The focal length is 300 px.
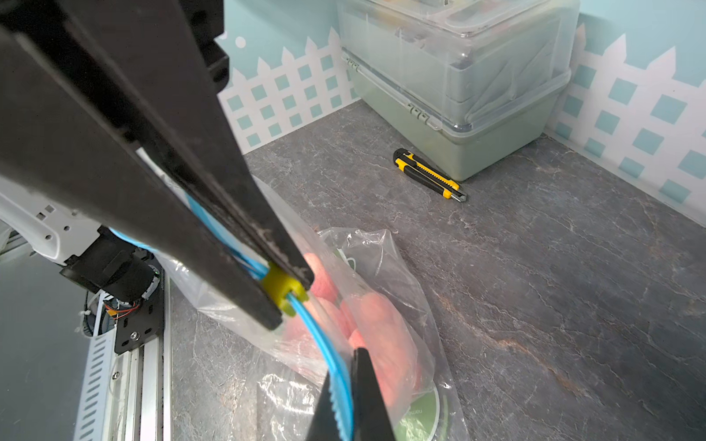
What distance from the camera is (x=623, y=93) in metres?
0.443

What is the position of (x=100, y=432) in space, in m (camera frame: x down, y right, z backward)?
(0.253, -0.324, -0.385)

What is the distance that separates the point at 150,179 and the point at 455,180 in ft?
1.630

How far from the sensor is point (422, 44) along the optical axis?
1.377 feet

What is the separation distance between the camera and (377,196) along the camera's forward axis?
0.533 m

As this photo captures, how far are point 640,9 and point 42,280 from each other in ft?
3.489

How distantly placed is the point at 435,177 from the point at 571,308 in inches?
10.09

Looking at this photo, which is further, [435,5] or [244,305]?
[435,5]

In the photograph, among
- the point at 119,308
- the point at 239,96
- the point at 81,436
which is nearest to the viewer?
the point at 81,436

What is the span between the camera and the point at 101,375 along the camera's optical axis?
16.93 inches

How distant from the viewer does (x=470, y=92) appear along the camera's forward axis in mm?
395

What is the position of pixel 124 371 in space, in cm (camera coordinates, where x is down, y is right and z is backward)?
(20.1, -32.8, -42.8)

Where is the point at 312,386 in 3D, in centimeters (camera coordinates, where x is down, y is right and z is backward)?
(18.7, -4.9, -36.6)

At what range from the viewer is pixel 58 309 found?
518 millimetres

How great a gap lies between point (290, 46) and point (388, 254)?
0.504 meters

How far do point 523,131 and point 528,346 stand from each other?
12.30 inches

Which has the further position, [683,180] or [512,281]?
[683,180]

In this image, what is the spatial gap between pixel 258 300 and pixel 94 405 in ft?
1.665

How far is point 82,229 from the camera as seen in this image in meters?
0.364

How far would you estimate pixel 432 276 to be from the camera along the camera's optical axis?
1.390ft

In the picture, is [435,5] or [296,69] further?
[296,69]

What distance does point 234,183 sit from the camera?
71 millimetres

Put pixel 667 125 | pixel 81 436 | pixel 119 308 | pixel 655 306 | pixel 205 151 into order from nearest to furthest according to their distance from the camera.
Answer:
pixel 205 151 < pixel 655 306 < pixel 81 436 < pixel 667 125 < pixel 119 308
